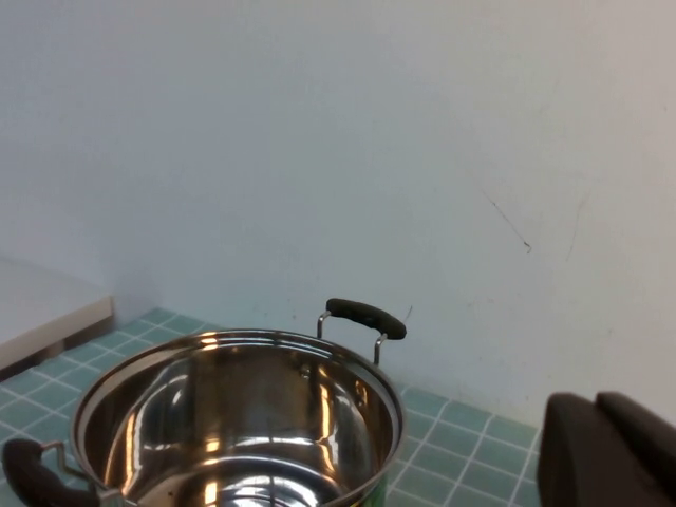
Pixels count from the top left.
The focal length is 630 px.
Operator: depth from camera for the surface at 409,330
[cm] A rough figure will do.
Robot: About 73 cm
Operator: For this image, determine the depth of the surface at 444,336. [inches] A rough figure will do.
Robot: About 28 in
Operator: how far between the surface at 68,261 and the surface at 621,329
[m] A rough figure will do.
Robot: About 0.78 m
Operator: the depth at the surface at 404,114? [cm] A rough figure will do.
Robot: About 66 cm
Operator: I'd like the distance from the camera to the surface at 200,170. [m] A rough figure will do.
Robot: About 0.81 m
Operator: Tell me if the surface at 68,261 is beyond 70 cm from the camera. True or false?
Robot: True
